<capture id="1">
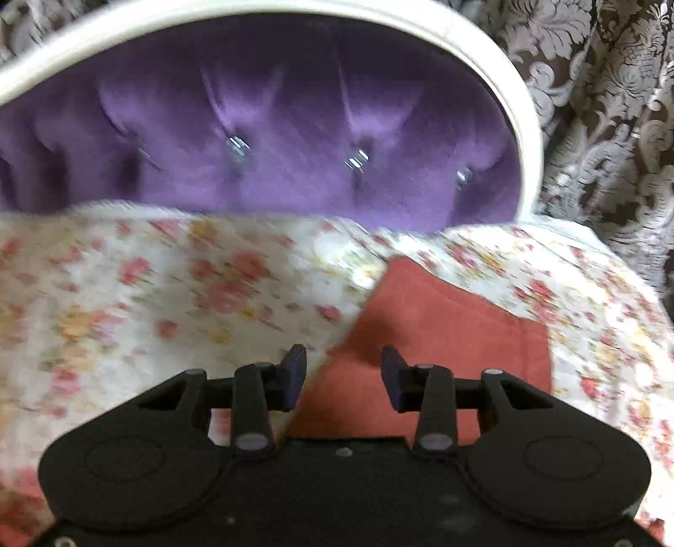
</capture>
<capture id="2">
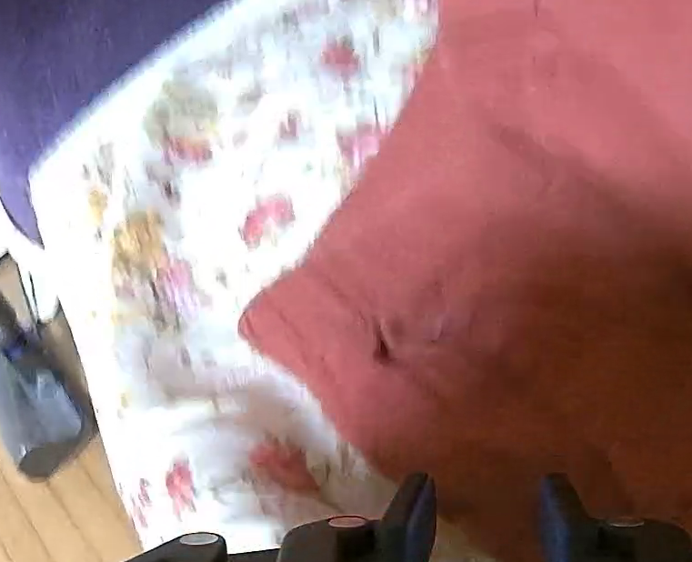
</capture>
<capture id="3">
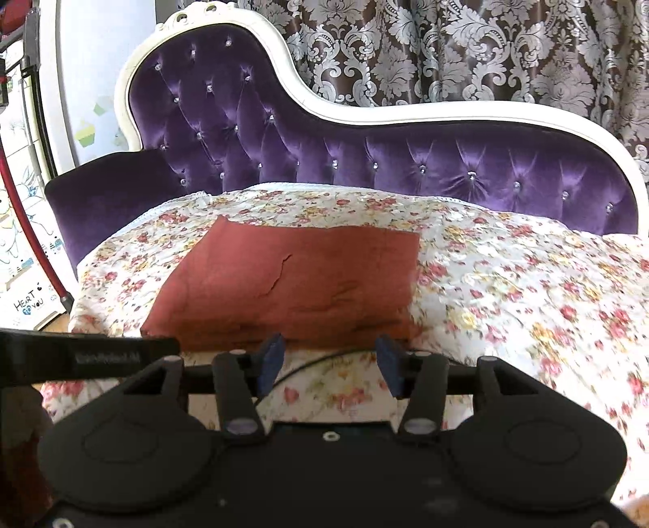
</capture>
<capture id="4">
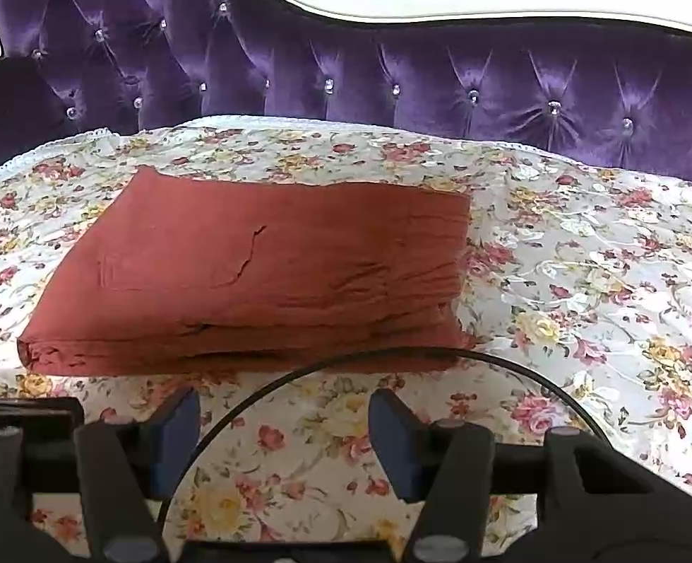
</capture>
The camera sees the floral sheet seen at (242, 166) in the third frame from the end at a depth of 28.6 centimeters.
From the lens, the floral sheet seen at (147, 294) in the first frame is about 16.2 centimeters away.
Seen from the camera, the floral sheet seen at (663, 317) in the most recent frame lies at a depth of 31.7 centimeters.
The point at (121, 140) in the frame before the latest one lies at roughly 69.8 centimeters from the camera.
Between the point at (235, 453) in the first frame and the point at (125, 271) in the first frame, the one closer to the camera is the point at (235, 453) in the first frame.
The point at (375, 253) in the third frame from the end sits 22.9 centimeters from the camera.
